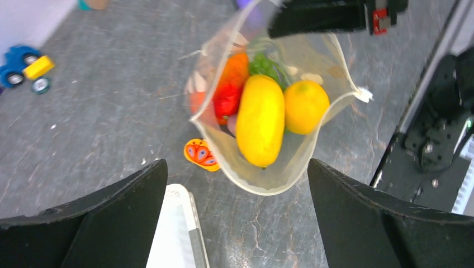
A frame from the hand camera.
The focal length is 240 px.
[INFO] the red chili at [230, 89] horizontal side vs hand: left
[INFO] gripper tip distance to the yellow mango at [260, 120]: 14.7 centimetres
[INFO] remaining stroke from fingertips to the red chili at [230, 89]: 17.5 centimetres
